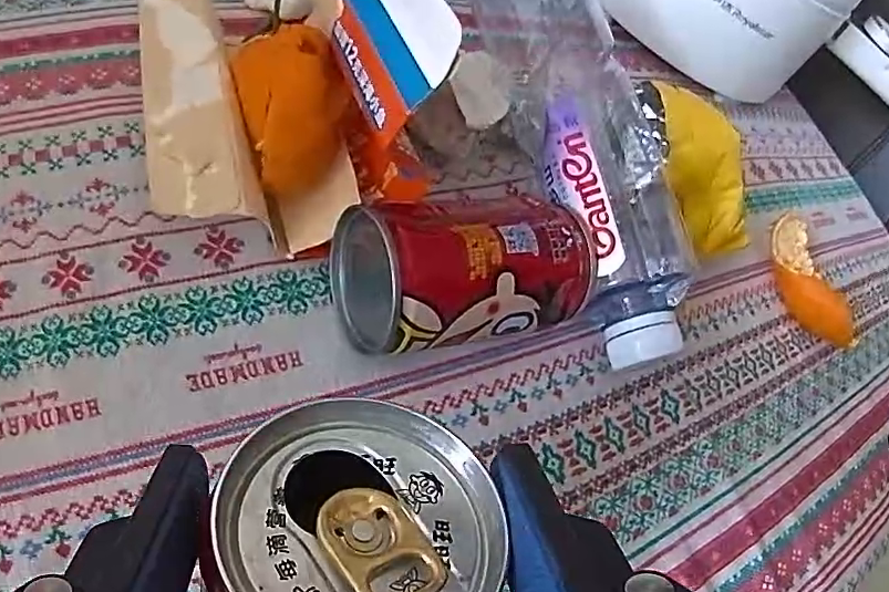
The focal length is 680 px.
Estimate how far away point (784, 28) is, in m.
0.364
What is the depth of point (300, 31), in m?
0.237
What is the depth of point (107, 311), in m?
0.221
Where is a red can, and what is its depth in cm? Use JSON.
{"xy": [419, 277], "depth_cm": 20.7}
